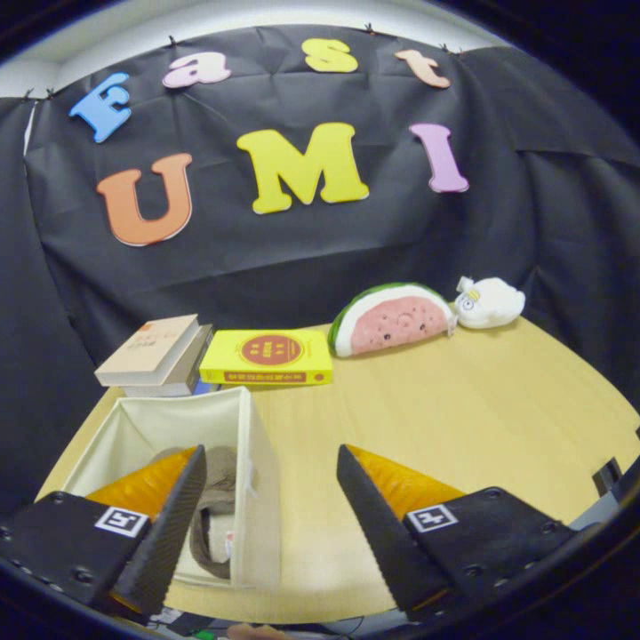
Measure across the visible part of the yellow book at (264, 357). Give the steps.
Real span: about 26.1 cm
Edges: (203, 357), (330, 357)
Apparent span = 330 - 203 = 127 px
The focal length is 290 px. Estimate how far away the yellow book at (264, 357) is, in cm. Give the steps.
Depth = focal length * real span / apparent span = 290 * 26.1 / 127 = 59.6 cm
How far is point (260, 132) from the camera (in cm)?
66.9
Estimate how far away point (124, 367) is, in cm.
52.3
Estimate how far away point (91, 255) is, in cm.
79.8
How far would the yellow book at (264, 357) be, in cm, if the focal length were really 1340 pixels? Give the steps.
Depth = focal length * real span / apparent span = 1340 * 26.1 / 127 = 275.4 cm
